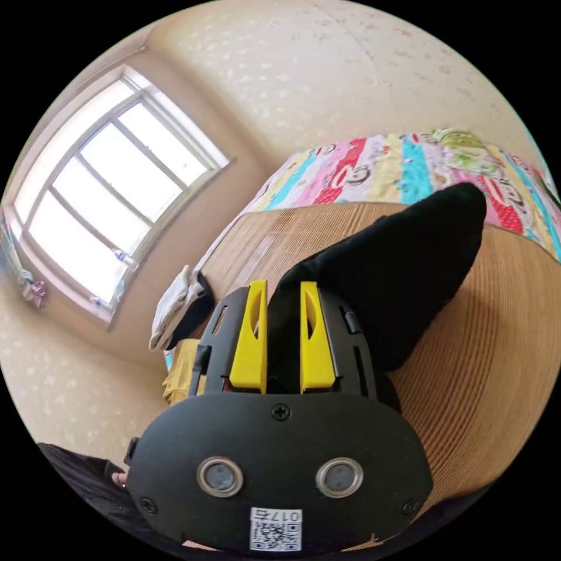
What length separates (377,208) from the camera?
0.400m

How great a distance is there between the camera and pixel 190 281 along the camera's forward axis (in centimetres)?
61.3

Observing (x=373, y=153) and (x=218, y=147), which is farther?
(x=218, y=147)

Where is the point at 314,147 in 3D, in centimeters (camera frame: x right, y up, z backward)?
(25.8, 108.9, -98.5)

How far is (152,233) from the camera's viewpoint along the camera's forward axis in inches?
42.02

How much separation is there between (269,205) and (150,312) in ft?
4.188

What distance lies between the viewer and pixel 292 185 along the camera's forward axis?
78.4cm

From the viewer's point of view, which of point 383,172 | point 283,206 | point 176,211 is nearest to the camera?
point 383,172

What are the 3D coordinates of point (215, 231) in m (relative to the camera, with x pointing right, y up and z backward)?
(-0.572, 0.494, -1.316)

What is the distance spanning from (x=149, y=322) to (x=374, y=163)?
73.20 inches

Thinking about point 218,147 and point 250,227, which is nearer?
point 250,227

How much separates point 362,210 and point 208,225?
4.076 feet

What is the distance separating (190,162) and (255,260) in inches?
58.40

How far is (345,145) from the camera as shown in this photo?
74.6 cm

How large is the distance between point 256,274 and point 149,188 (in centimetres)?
143.1

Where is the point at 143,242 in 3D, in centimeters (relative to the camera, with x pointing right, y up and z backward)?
(-116.1, 38.3, -105.7)

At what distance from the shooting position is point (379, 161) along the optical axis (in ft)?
1.654

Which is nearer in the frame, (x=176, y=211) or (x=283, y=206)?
(x=283, y=206)

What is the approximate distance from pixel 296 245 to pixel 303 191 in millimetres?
360

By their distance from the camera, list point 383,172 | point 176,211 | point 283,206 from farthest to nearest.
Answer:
1. point 176,211
2. point 283,206
3. point 383,172

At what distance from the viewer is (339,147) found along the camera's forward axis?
76.6cm

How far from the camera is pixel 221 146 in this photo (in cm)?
110.7

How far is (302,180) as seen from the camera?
754mm
